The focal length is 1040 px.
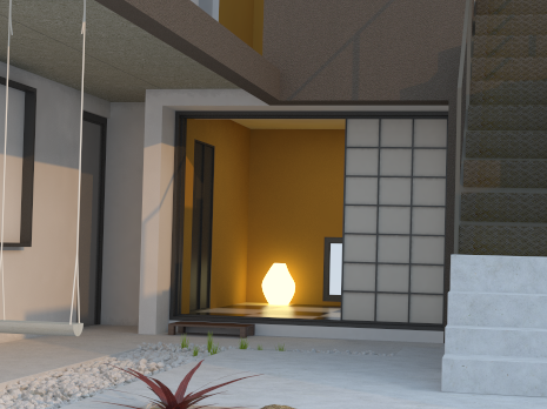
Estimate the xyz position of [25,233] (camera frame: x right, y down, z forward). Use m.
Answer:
(-1.99, 0.23, 8.43)

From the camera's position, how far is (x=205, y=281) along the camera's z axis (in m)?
10.8

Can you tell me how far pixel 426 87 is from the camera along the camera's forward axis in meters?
8.48

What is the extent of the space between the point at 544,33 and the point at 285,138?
4.53 metres

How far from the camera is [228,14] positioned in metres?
11.4

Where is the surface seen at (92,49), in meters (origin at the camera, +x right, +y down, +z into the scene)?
(-1.29, -1.11, 7.50)

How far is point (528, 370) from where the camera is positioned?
213 inches

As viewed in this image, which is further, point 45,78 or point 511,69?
point 45,78

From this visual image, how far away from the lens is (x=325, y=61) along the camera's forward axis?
868 cm

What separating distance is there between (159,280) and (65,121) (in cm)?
163

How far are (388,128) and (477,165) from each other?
8.03 feet

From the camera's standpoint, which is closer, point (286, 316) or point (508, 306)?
point (508, 306)

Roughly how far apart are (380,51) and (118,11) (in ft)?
11.5

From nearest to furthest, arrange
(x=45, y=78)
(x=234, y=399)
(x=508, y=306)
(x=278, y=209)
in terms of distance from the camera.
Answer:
(x=234, y=399)
(x=508, y=306)
(x=45, y=78)
(x=278, y=209)

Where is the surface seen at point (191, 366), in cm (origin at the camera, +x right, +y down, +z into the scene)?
(-51, 100, 644)

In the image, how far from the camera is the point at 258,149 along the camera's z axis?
12373 millimetres

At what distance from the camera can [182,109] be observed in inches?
377

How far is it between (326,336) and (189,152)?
2.29 metres

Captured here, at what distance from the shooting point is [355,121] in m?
9.39

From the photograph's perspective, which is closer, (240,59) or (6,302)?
(240,59)

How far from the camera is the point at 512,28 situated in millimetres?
8356

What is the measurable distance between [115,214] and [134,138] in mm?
771

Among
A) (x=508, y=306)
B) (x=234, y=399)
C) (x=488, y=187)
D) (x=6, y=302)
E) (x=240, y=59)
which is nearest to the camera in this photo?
(x=234, y=399)
